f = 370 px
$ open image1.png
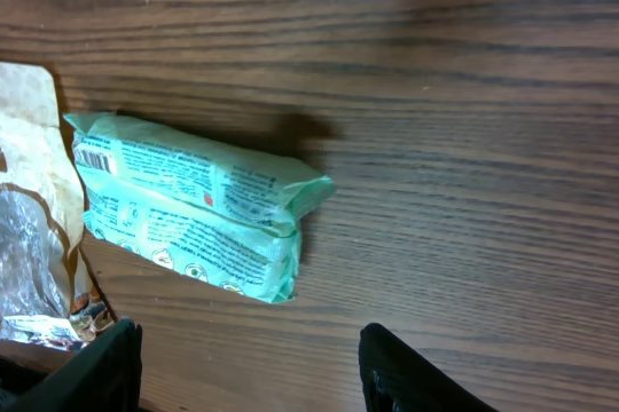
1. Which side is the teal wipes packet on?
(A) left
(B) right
A
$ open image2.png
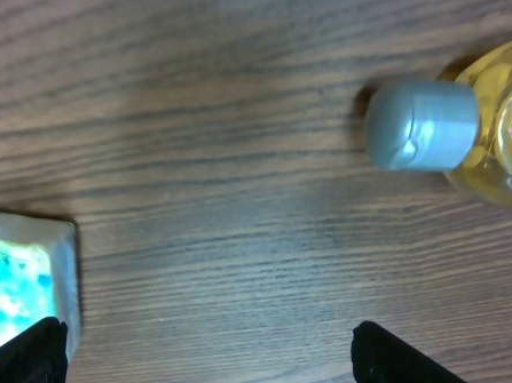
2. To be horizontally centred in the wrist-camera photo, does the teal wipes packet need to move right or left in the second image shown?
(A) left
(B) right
B
